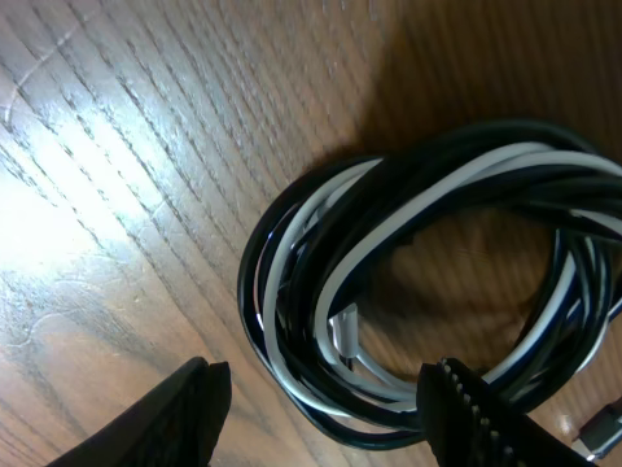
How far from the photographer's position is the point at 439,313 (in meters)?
0.139

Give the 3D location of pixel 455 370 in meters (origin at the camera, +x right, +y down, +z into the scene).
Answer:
(0.030, 0.028, 0.086)

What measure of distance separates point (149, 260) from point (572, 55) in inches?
5.08

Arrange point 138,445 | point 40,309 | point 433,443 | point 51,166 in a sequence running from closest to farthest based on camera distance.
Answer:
point 138,445
point 433,443
point 51,166
point 40,309

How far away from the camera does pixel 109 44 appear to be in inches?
4.02

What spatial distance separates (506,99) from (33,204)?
134 millimetres

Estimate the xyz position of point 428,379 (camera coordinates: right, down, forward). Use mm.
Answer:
(27, 33, 95)

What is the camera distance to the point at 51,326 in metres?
0.147

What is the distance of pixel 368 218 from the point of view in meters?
0.099

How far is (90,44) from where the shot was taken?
102mm

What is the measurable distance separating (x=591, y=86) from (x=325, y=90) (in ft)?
0.220

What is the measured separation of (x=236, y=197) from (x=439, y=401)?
74 mm

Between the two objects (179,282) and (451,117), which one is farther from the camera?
(179,282)

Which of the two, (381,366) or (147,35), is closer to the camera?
(147,35)

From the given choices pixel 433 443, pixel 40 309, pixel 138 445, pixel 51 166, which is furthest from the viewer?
pixel 40 309

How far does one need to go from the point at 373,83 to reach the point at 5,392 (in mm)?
175

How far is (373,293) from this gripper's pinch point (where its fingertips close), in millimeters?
47

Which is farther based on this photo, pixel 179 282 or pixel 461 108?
pixel 179 282

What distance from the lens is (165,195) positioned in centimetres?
12.1

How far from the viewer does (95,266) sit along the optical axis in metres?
0.134

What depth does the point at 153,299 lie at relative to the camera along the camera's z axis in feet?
0.459

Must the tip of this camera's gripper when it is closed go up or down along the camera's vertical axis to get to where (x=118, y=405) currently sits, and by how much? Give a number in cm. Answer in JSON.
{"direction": "down", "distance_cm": 3.3}

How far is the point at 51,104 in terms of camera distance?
0.109 meters

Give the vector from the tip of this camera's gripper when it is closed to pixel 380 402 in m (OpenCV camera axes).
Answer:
(0.019, 0.018, 0.032)

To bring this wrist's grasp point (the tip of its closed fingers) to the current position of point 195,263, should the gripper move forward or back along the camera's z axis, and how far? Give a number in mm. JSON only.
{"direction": "forward", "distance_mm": 37}

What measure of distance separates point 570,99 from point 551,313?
0.206 ft

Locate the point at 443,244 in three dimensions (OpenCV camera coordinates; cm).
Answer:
(4.0, 0.3, 12.6)
